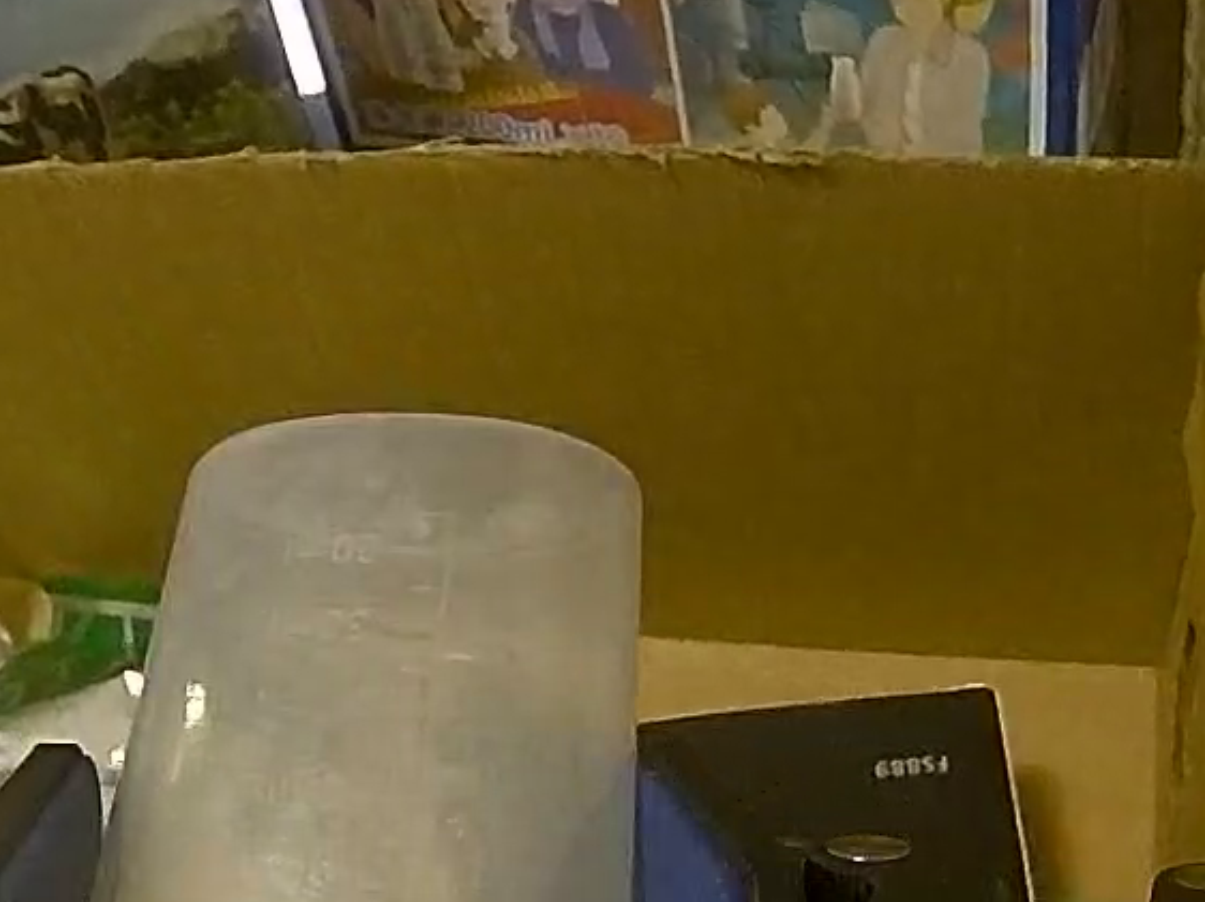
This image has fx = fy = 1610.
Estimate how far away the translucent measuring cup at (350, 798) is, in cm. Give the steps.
Actual span ≈ 4.3 cm
Edges: (119, 788), (635, 812)
Apparent span = √((635 − 119)² + (812 − 788)²) = 517 px
Distance = focal length × actual span ÷ apparent span = 1610 × 4.3 ÷ 517 = 13.4 cm
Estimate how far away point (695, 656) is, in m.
0.34
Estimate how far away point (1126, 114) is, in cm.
48.6
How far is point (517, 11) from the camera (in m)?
0.43
